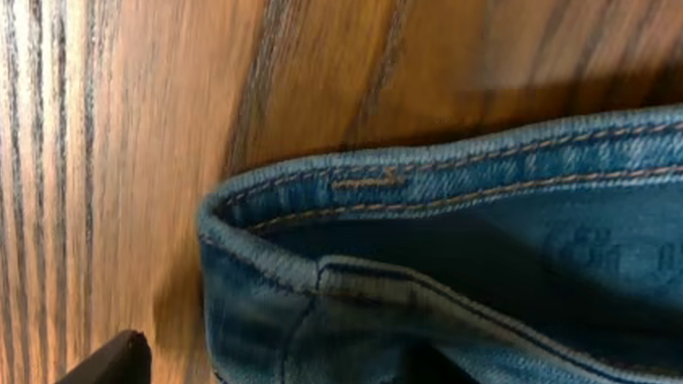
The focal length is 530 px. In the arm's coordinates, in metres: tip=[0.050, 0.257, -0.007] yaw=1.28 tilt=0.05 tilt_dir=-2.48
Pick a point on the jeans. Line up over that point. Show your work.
Jeans: pixel (565, 247)
Spot straight below the gripper: (273, 361)
Error right in the picture ≈ 0.044 m
Error up in the picture ≈ 0.029 m
Picture right, in the arm's axes = (cos(yaw), sin(yaw)) = (cos(1.28), sin(1.28)) = (0.287, 0.958)
Picture up, in the arm's axes = (-sin(yaw), cos(yaw)) = (-0.958, 0.287)
Move = error right × picture right + error up × picture up = 0.044 × (0.287, 0.958) + 0.029 × (-0.958, 0.287) = (-0.015, 0.050) m
Target = tip + move = (0.050, 0.257) + (-0.015, 0.050) = (0.035, 0.307) m
Length of the move = √((-0.015)² + 0.050²) = 0.052 m
Already lined up (within 0.02 m)? 0.052 ≥ 0.02, so no
